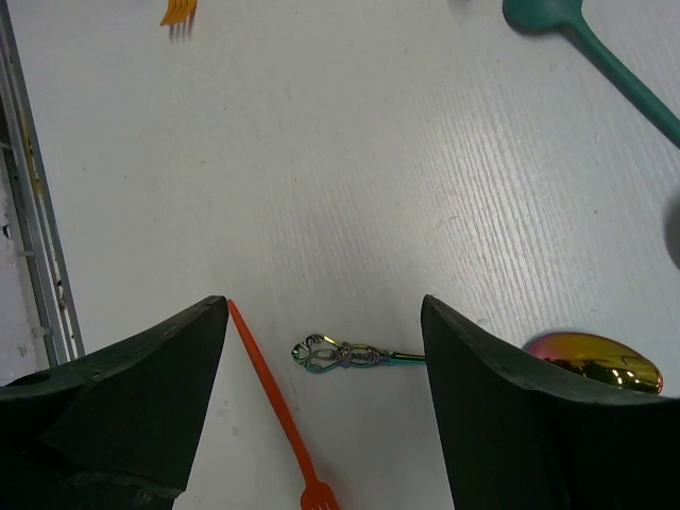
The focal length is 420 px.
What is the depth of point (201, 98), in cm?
30.1
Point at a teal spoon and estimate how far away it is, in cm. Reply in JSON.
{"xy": [525, 15], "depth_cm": 24.7}
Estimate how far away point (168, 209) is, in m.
0.304
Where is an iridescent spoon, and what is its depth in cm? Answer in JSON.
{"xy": [593, 356], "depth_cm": 21.8}
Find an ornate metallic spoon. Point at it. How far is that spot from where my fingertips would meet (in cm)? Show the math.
Where the fingertips would meet: at (322, 307), depth ≈ 14.9 cm
Ornate metallic spoon: at (320, 353), depth ≈ 27.3 cm
Ahead = object depth - fingertip depth = 27.3 - 14.9 = 12.4 cm
Right of the fingertips ≈ -0.7 cm
Down from the fingertips ≈ 4.4 cm
Straight-line distance = √(ahead² + right² + down²) = √(12.4² + (-0.7)² + 4.4²) = 13.2 cm
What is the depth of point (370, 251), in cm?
26.9
